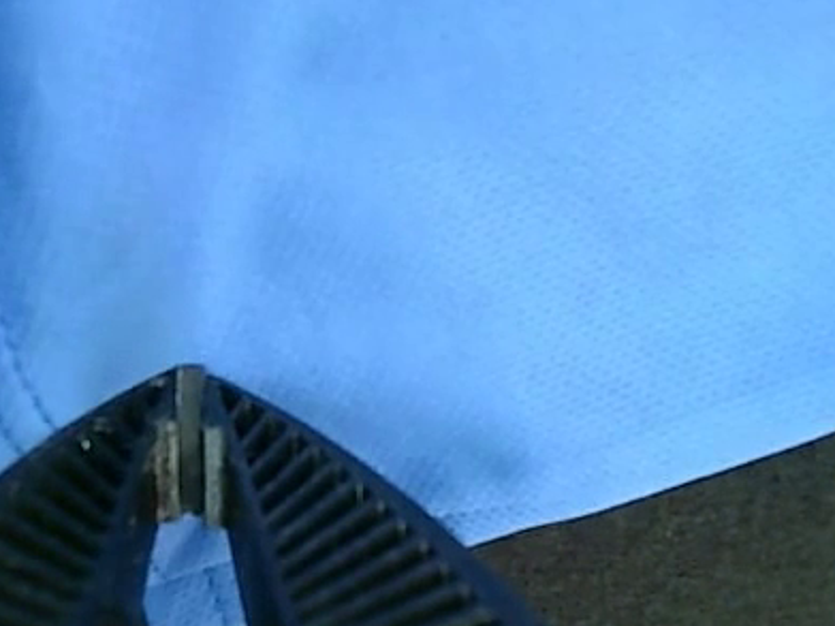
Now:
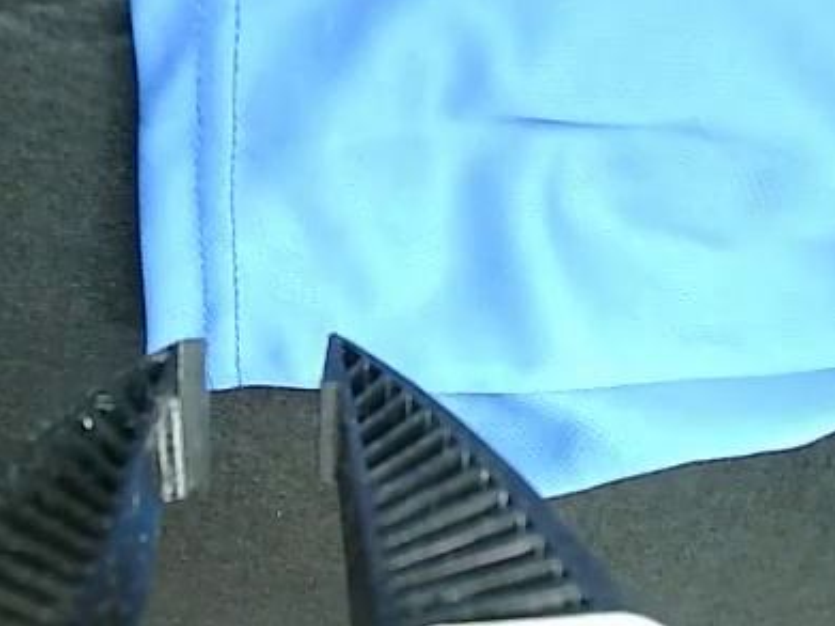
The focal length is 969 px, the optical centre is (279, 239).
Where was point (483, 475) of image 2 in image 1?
on the gripper
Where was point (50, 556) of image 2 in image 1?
on the gripper
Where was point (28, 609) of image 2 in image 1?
on the gripper
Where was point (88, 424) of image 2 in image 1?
on the gripper
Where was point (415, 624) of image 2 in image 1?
on the gripper
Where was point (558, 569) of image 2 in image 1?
on the gripper
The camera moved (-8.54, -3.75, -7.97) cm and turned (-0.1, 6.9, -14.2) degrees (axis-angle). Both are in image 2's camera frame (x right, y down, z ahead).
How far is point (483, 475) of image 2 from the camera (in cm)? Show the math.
Same point in image 1: it moves with the camera, so can't triangulate
Estimated depth ≈ 10.1 cm
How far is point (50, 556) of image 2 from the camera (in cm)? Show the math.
Same point in image 1: it moves with the camera, so can't triangulate
Estimated depth ≈ 9.1 cm
